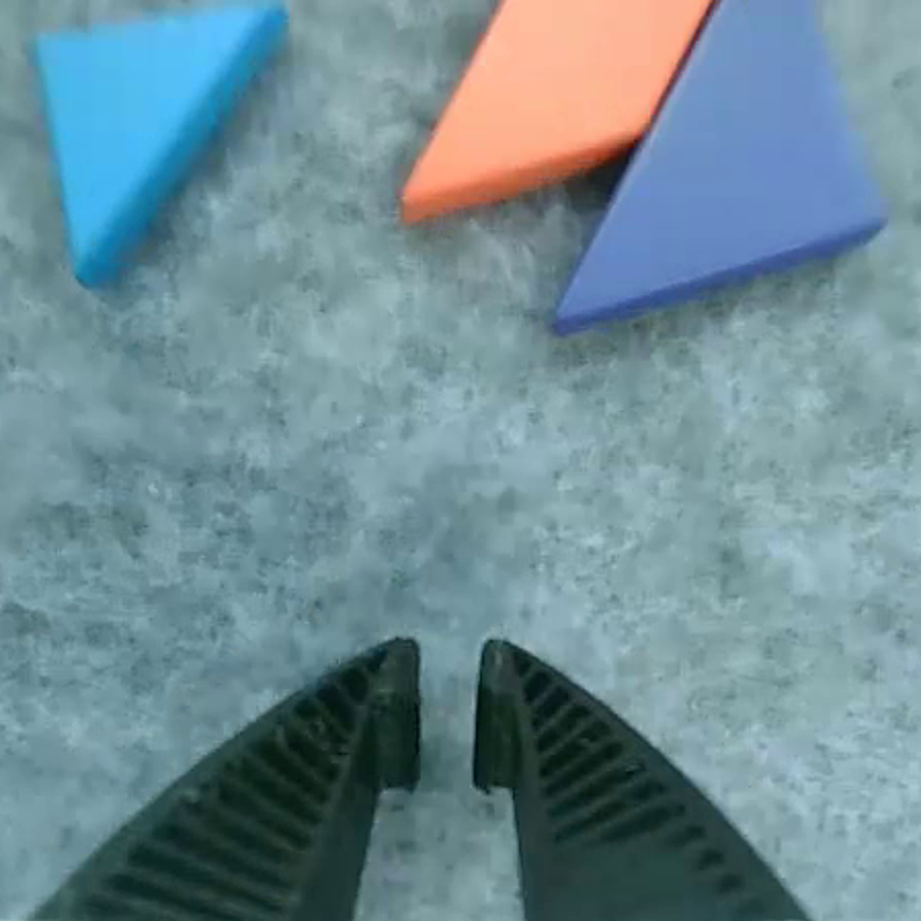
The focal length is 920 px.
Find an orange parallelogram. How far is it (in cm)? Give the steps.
Location: (556, 91)
Edge pixels: (469, 64), (627, 147)
Size in the image = sqrt((627 - 469)^2 + (147 - 64)^2) = 178 px
True size ≈ 2.4 cm
Distance from the camera = focal length * true size / size in the image = 920 * 2.4 / 178 = 12.4 cm
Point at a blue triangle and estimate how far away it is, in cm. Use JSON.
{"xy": [146, 111], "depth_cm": 12.5}
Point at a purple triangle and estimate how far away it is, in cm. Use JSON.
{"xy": [731, 177], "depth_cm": 12.1}
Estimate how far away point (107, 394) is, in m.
0.131
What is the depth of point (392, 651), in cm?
11.6
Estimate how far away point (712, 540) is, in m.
0.127
